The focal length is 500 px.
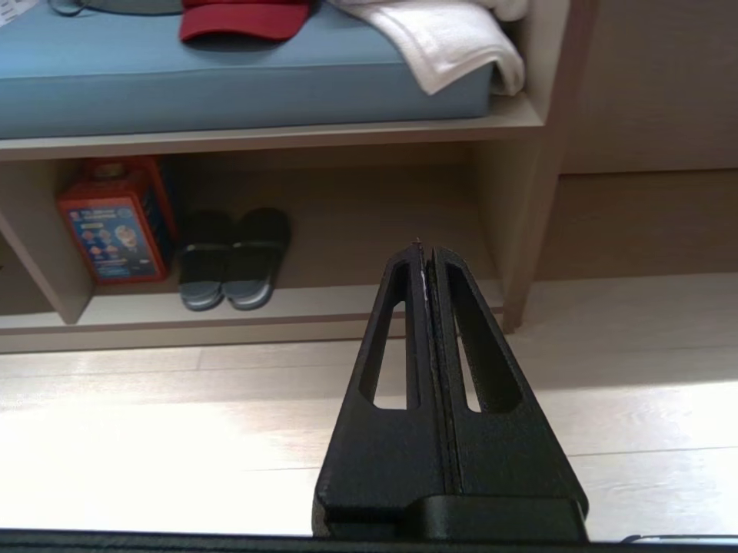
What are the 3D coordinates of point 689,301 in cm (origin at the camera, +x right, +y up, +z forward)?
(64.5, -5.0, 98.3)

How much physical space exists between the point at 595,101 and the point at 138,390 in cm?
117.1

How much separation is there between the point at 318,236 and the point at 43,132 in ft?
1.71

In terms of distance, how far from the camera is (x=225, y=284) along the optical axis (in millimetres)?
927

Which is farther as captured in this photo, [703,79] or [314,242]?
[703,79]

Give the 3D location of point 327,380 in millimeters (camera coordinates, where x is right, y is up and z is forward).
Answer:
(-72, -185, 892)

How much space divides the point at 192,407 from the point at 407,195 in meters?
0.64

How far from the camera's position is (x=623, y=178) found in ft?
4.21

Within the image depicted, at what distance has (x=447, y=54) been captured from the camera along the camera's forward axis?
614 mm

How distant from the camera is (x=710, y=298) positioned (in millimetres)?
986

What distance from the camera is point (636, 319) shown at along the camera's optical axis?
0.96 metres

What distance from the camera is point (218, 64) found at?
0.63 meters

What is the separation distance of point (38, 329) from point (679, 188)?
4.793 ft

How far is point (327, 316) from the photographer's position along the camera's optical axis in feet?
2.98

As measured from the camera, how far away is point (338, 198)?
1160 mm

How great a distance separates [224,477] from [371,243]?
0.52 m

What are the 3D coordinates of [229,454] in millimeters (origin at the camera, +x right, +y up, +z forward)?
(-222, -284, 799)

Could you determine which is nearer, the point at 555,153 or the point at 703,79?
the point at 555,153

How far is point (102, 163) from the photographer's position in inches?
36.40

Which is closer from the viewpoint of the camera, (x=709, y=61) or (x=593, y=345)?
(x=593, y=345)

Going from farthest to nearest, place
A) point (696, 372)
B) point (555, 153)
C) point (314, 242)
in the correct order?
point (314, 242)
point (696, 372)
point (555, 153)

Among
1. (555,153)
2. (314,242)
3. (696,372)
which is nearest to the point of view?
(555,153)

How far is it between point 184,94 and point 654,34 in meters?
1.01
